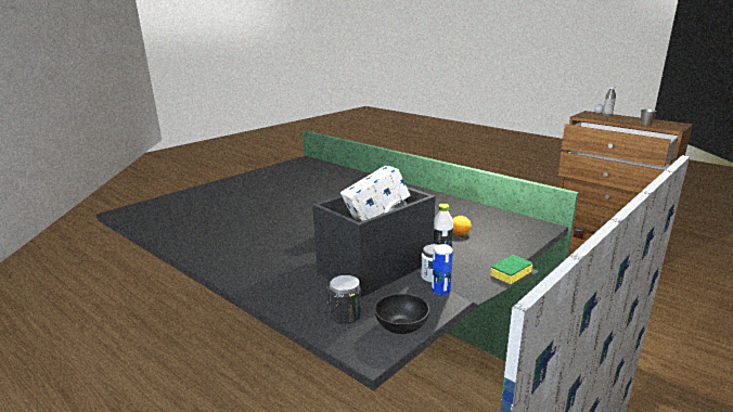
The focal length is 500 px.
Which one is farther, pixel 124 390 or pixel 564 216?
pixel 124 390

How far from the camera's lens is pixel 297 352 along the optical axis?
2248 mm

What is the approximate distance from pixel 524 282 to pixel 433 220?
0.693 metres

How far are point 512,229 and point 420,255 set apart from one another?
17.91 inches

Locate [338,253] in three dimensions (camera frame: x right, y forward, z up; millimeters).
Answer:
(-76, 1394, -132)

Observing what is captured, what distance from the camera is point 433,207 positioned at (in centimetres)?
148.2

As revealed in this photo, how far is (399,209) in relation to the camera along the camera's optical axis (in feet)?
4.531

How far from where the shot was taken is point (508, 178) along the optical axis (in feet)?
6.205

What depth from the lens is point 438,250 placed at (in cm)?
133.1

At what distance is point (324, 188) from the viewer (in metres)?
2.211

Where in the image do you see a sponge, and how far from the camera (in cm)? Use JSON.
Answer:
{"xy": [511, 269], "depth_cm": 143.3}

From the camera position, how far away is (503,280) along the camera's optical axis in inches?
56.28

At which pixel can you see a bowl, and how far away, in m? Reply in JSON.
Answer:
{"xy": [401, 312], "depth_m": 1.281}

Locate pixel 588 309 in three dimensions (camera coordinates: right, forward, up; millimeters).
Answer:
(463, 1015, -216)

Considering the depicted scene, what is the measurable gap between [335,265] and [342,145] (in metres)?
1.151

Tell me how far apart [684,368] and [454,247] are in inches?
50.76

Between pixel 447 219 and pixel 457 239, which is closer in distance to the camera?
pixel 447 219

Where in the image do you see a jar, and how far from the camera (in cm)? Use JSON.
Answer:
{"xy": [345, 299], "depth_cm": 122.5}

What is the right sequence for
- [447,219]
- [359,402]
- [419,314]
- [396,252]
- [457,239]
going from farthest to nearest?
[359,402], [457,239], [447,219], [396,252], [419,314]

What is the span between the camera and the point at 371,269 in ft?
4.488

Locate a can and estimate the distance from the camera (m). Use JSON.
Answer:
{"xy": [441, 270], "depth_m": 1.338}
